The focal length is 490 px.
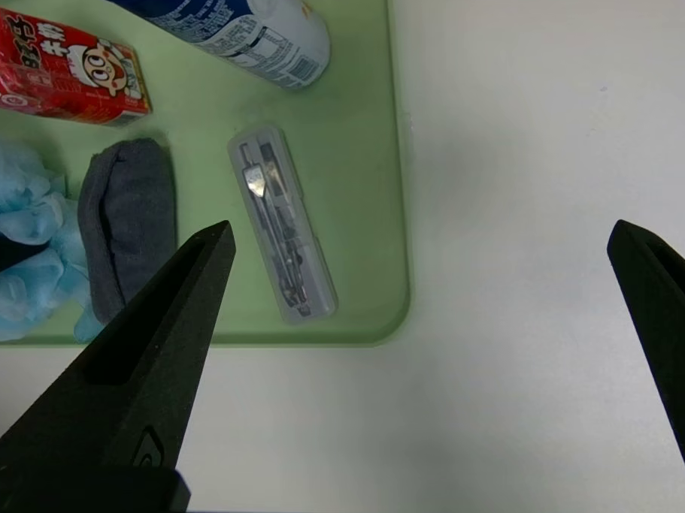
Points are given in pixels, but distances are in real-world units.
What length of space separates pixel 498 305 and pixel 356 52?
0.176m

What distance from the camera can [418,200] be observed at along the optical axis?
29.5 cm

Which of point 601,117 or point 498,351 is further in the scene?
point 498,351

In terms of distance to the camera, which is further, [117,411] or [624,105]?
[624,105]

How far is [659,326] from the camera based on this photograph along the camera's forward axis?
90 mm

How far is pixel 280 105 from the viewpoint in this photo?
0.319 meters

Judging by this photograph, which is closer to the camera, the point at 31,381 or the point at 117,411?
the point at 117,411

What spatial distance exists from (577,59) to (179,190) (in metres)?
0.267

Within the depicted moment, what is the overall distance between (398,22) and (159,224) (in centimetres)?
19.8

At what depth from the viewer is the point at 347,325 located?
0.317 meters

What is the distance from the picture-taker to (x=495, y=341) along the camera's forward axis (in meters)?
0.287

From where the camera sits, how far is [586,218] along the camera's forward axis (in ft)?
0.867

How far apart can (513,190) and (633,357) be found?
0.116m

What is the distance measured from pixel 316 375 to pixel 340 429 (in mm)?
39

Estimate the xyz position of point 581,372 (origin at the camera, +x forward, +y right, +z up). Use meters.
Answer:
(0.272, 0.139, -0.068)

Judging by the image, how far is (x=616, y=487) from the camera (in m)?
0.271

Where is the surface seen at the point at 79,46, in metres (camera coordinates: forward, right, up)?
(0.309, -0.161, 0.129)

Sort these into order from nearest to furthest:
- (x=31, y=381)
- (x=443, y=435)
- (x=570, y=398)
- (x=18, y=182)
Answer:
(x=570, y=398) < (x=443, y=435) < (x=18, y=182) < (x=31, y=381)

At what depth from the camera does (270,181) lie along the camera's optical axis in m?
0.311

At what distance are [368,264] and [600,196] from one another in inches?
5.53

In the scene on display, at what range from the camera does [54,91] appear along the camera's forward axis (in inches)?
11.36

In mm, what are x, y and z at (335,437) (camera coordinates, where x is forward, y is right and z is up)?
(329, -4, -122)

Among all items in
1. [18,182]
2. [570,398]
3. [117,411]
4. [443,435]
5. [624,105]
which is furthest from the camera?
[18,182]
